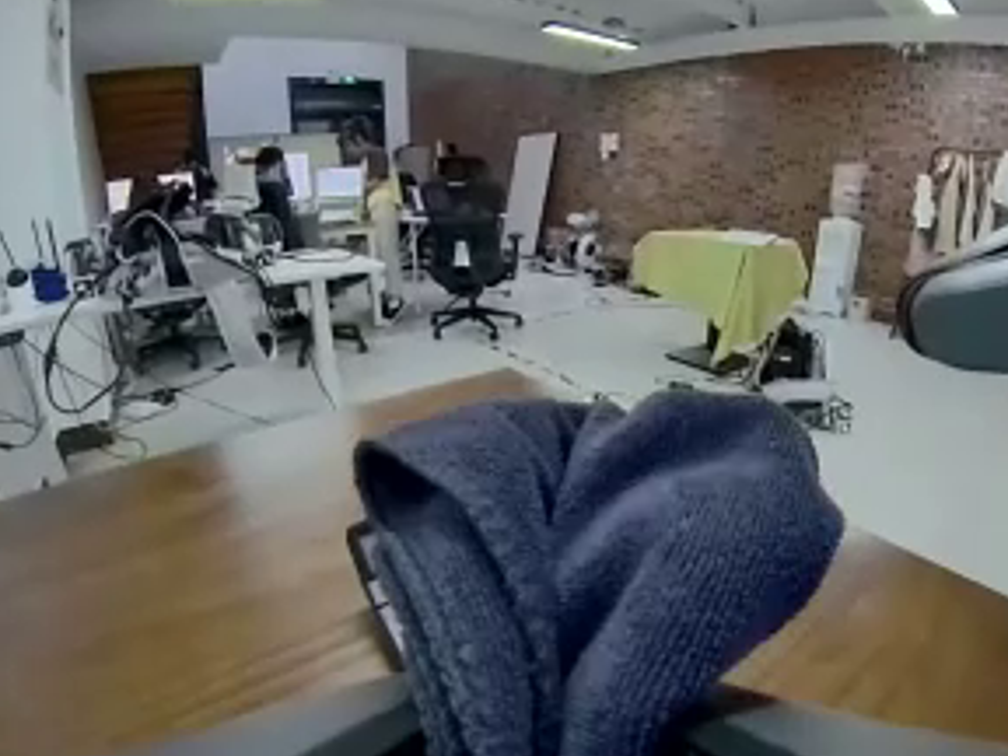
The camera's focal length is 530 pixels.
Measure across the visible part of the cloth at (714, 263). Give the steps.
Actual size ≈ 66.8 cm
Edges: (681, 232), (777, 320)
Size in pixels = √((777 − 681)² + (320 − 232)²) = 130 px
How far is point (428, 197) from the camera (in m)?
2.984
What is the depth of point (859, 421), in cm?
228.3
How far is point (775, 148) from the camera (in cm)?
445.6
